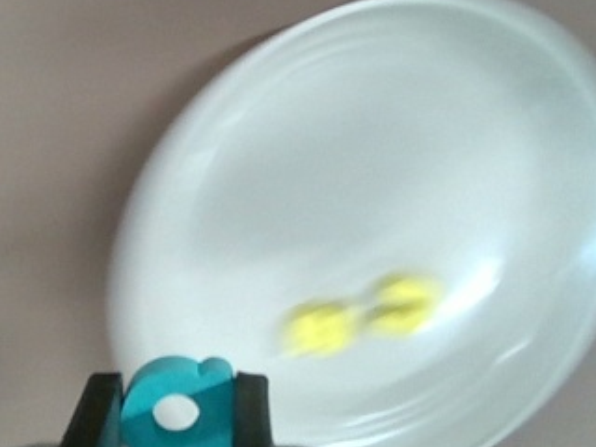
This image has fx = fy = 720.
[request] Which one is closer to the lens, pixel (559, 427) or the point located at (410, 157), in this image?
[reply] the point located at (410, 157)
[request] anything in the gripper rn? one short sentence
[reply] Yes, a teal piece with a rounded top is between the gripper fingers.
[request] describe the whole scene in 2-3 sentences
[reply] A shiny white dish sits on a plain brownish-grey surface, with blurry yellow pieces lying in it. At the lower left, dark gripper fingers have a teal piece with a rounded top and a white round spot between them. The image is noticeably blurred.
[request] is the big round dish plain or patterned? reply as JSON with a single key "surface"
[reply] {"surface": "plain"}
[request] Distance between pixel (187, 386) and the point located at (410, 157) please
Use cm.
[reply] around 15.2 centimetres
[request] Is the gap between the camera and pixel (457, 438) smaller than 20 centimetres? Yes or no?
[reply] no
